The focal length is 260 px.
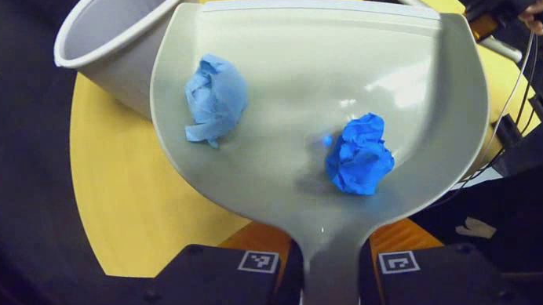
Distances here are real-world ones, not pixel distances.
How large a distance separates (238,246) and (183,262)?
3.0 centimetres

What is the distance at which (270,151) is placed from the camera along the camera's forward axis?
150 mm

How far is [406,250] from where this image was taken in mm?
84

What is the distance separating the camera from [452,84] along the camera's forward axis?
4.69 inches

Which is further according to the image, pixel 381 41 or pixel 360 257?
pixel 381 41

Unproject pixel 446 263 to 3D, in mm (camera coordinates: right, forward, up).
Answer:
(55, 63, -48)

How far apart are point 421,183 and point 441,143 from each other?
1.21 inches

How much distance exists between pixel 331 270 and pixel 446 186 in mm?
71

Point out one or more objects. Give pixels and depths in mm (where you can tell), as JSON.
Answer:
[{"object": "white garbage bin", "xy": [124, 18]}, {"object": "light blue paper ball", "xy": [215, 97]}, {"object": "grey dustpan", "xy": [376, 58], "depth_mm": 134}, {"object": "dark blue paper ball", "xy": [360, 154]}]

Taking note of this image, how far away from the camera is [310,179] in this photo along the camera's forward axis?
145 mm

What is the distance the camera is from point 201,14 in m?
0.138

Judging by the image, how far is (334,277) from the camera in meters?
0.094

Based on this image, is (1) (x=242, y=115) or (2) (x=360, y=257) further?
(1) (x=242, y=115)

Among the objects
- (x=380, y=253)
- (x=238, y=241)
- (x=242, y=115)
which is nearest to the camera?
(x=380, y=253)

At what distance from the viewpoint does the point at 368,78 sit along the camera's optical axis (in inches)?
5.46

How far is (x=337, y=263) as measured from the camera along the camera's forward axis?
0.323ft

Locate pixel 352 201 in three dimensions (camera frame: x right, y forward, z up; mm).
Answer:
(42, 127, -31)

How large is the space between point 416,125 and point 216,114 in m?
0.121
